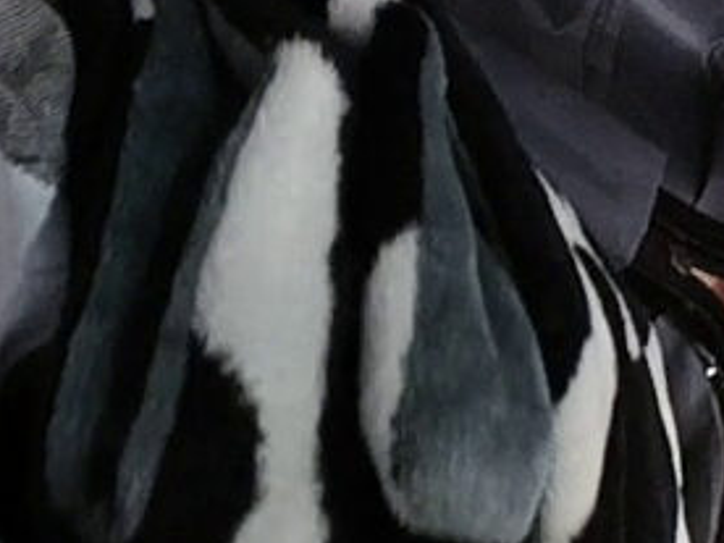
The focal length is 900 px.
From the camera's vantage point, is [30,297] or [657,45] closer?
[30,297]

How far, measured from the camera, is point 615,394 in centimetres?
15.6

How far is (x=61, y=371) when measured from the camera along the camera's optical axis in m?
0.109

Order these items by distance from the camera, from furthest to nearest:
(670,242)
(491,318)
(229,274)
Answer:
(670,242)
(491,318)
(229,274)

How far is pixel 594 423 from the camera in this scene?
0.145m

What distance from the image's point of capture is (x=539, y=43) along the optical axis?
31.5 centimetres

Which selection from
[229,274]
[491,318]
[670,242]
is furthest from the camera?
[670,242]

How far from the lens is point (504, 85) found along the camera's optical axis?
0.933 feet

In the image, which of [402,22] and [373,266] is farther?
[402,22]

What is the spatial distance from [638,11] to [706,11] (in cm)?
4.0

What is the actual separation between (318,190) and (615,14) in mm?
245

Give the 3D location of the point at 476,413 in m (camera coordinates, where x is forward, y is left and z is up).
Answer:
(0.112, -0.015, -0.018)

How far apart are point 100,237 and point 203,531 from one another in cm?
4.6

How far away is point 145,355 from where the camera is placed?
108 mm

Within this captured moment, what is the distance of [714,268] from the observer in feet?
1.198

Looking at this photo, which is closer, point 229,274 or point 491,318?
point 229,274

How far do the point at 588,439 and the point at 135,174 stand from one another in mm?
84

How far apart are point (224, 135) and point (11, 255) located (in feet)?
0.127

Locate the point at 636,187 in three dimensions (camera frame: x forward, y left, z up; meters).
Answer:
(0.317, -0.100, 0.031)

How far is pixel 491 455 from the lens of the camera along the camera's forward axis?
111 mm

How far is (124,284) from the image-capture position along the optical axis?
116mm

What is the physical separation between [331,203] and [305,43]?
2.8cm

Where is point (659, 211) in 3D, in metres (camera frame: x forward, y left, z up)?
(0.346, -0.120, 0.024)
